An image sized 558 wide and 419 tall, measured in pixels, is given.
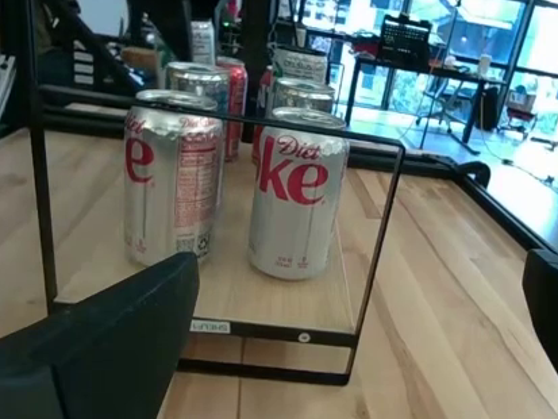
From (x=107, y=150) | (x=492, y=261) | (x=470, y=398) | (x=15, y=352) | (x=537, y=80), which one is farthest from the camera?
(x=537, y=80)

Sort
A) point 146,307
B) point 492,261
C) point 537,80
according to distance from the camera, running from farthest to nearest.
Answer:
point 537,80, point 492,261, point 146,307

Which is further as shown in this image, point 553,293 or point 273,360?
point 273,360

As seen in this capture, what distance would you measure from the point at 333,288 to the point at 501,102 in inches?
171.67

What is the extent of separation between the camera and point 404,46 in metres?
3.623

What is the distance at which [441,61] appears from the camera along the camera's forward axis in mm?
3891

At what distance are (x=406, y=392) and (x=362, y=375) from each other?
0.033 meters

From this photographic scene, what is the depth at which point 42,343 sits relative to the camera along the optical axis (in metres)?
0.068

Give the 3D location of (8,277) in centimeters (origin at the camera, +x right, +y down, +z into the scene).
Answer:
(-21.1, 5.3, 37.0)

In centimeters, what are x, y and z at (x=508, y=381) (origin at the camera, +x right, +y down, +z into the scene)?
(18.0, 13.6, 32.9)

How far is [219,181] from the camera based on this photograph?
341mm

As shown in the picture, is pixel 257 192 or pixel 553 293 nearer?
pixel 553 293

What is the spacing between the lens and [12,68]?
0.699 m

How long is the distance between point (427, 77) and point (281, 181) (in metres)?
4.063

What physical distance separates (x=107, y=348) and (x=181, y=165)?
23.4 centimetres

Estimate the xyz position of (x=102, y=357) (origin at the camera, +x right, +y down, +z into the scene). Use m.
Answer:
(-0.028, 0.023, 0.073)

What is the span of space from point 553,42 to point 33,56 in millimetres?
4475

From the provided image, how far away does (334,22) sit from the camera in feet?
11.596

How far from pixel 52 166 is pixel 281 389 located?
420 millimetres

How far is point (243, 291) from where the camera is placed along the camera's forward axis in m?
0.327

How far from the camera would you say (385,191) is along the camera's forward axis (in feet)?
2.412

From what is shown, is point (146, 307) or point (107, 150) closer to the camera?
point (146, 307)

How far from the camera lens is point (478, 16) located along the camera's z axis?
12.289 ft
